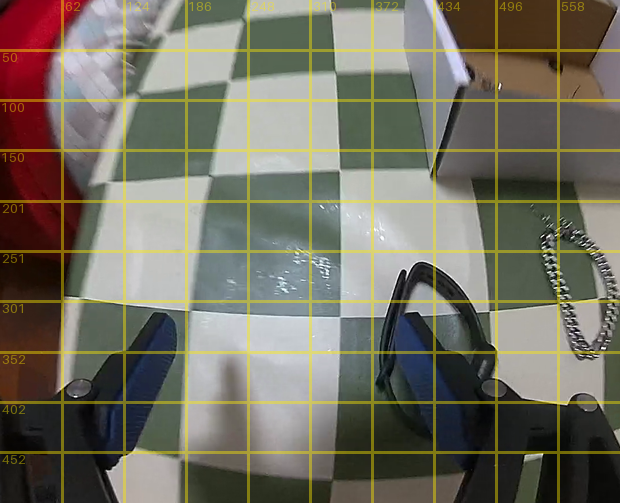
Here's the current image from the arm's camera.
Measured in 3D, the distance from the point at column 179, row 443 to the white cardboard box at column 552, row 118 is 23.2 centimeters.
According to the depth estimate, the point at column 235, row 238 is 18.1 centimeters from the camera.
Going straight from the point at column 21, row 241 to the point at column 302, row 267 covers 50.7 centimeters.
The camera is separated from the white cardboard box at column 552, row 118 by 12.3 centimeters.
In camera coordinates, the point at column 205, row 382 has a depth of 15.8 centimeters.
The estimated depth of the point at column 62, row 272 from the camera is 65.6 centimeters.
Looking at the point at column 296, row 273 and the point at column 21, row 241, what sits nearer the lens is the point at column 296, row 273.
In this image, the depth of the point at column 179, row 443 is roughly 14.8 centimeters.
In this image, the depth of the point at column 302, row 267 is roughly 17.3 centimeters.
